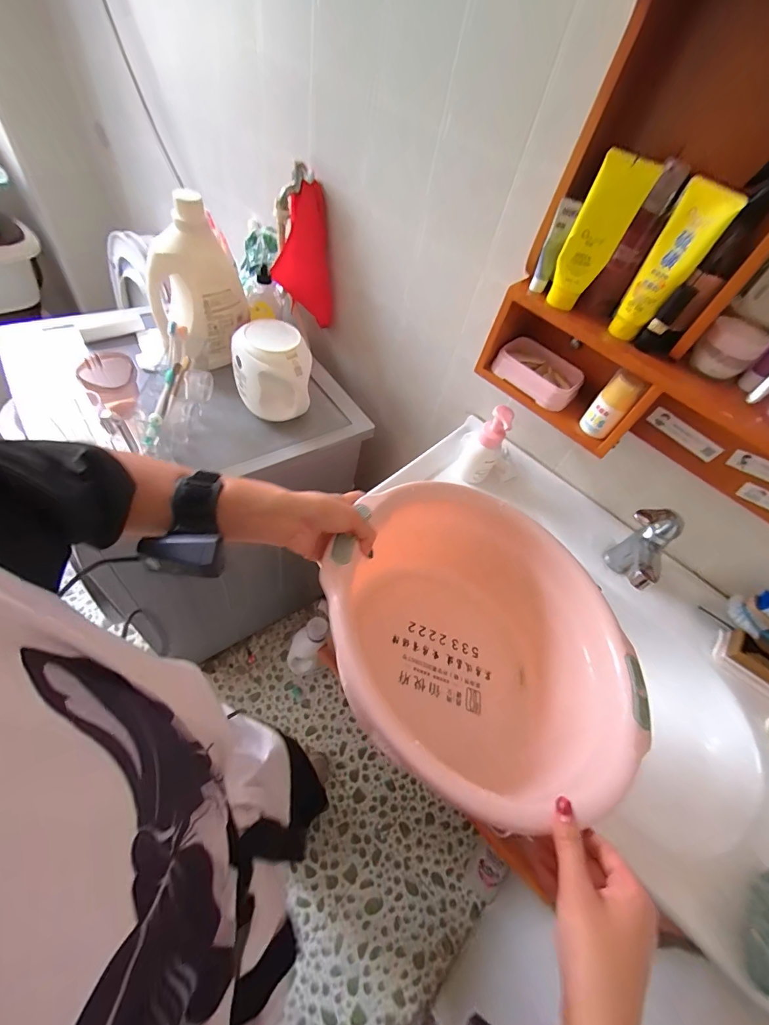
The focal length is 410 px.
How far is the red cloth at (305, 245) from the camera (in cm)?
91.7
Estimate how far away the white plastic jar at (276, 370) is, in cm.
81.9
